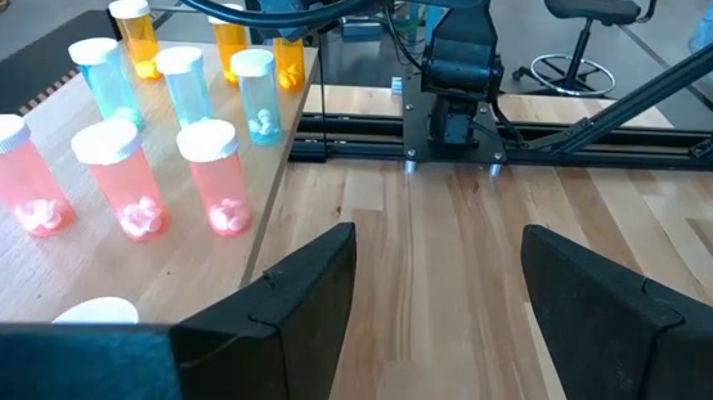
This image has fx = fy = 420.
Were the two exactly the same model, which would appear bigger in this gripper's view, the white ribbed cap @ [130, 8] or the red-pink white-capped bottle @ [107, 149]?
Answer: The red-pink white-capped bottle
If pixels are streamed from the bottom row upward, does the white ribbed cap @ [130, 8] arrive before the red-pink white-capped bottle @ [107, 149]?
Answer: No
If the arm reached for the image centre instead of the white ribbed cap @ [130, 8], which way would it need to shift to reach the white ribbed cap @ [130, 8], right or left?
Answer: Left
